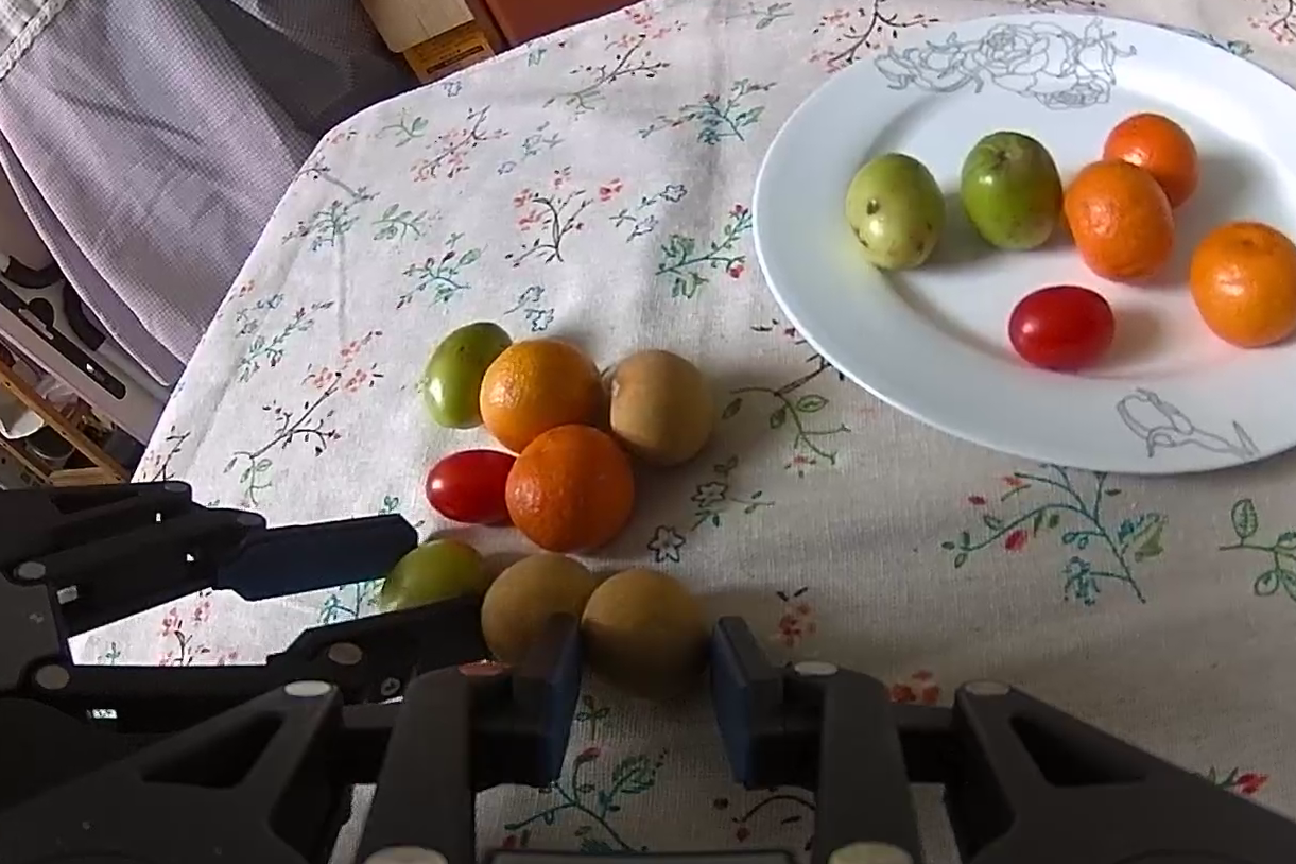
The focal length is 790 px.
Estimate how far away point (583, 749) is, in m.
0.169
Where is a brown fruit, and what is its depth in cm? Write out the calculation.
Pixel: (645, 628)
Endpoints: (644, 570), (644, 695)
Apparent span = 695 − 570 = 125 px
Actual span ≈ 2.3 cm
Depth = focal length × actual span / apparent span = 790 × 2.3 / 125 = 14.5 cm
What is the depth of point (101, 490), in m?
0.182
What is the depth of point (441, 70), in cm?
55.4
